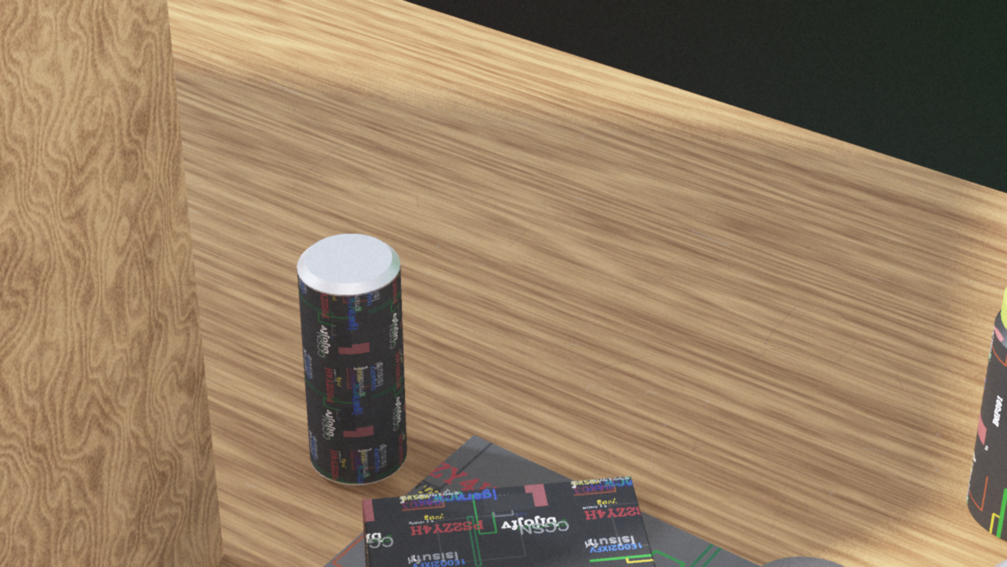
Q1. what depth is the can at (353, 358) at
A1. 113 cm

Q2. Find the distance between the spot at pixel (920, 68) and the camera.
A2. 297 cm

Q3. Give the depth of the spot at pixel (853, 127) relative to the camera.
A3. 284 cm

Q4. Estimate the camera's range to the spot at pixel (46, 26).
A4. 83 cm

